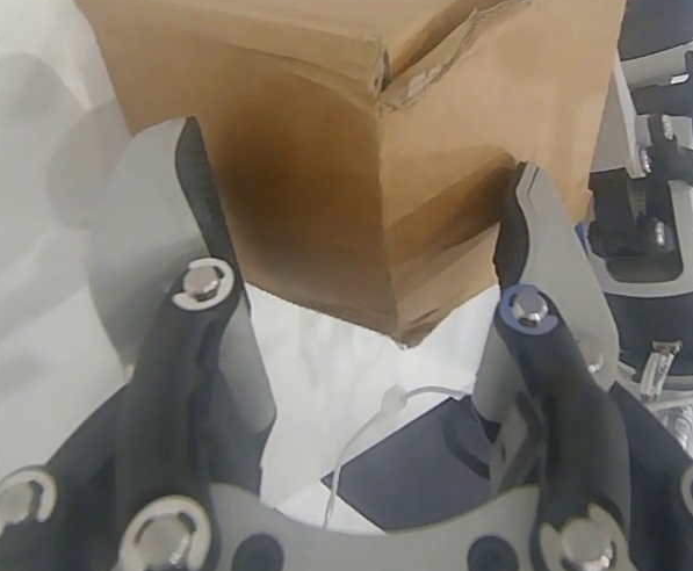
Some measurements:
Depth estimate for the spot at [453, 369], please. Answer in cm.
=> That's 53.3cm.
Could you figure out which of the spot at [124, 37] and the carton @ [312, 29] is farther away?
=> Probably the spot at [124, 37].
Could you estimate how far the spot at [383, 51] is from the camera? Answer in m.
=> Somewhere near 0.087m.
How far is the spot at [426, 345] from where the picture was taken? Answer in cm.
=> The spot at [426, 345] sits about 43.8cm away.
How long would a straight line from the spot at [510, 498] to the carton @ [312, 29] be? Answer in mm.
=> Somewhere around 77mm.
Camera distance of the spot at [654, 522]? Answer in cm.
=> Approximately 7.6cm.
